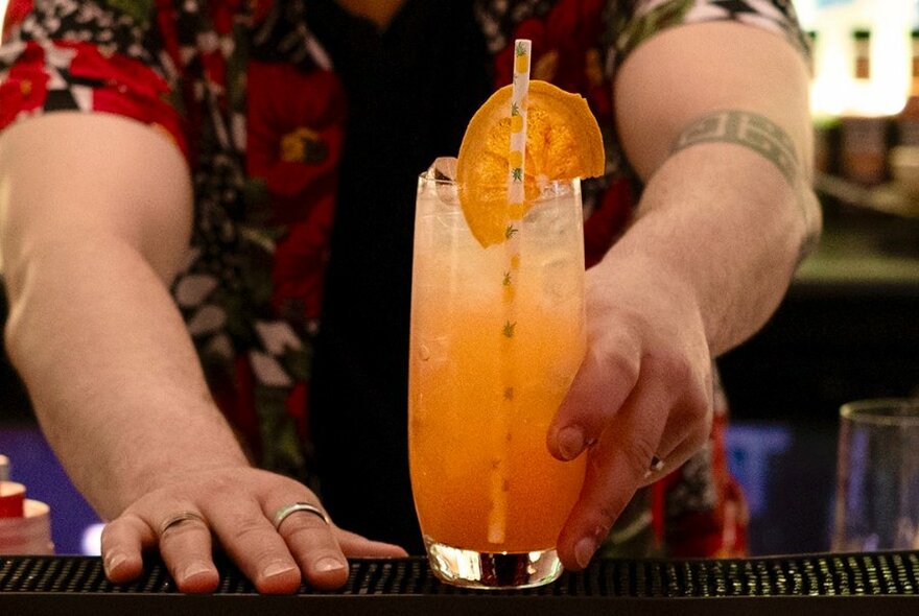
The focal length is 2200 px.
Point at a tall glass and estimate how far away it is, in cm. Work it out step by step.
Position in the image: (493, 384)
Edges: (458, 187), (487, 585)
Size in pixels = sqrt((487 - 458)**2 + (585 - 187)**2) = 399 px
Real size ~ 15.4 cm
Distance from the camera = focal length * real size / size in pixels = 2200 * 15.4 / 399 = 84.9 cm
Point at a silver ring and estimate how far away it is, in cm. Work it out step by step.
Position in the image: (296, 508)
Edges: (275, 514), (325, 512)
Size in pixels = sqrt((325 - 275)**2 + (514 - 512)**2) = 50 px
Real size ~ 1.9 cm
Distance from the camera = focal length * real size / size in pixels = 2200 * 1.9 / 50 = 83.6 cm
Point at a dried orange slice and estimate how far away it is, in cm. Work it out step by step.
Position in the image: (544, 161)
Edges: (463, 209), (584, 100)
Size in pixels = sqrt((584 - 463)**2 + (209 - 100)**2) = 163 px
Real size ~ 6.1 cm
Distance from the camera = focal length * real size / size in pixels = 2200 * 6.1 / 163 = 82.3 cm
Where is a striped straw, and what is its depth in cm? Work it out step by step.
Position in the image: (509, 298)
Edges: (496, 540), (521, 39)
Size in pixels = sqrt((521 - 496)**2 + (540 - 39)**2) = 502 px
Real size ~ 19.2 cm
Distance from the camera = focal length * real size / size in pixels = 2200 * 19.2 / 502 = 84.1 cm
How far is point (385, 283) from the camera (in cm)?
121.4
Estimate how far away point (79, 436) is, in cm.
97.9
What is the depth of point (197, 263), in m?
1.25
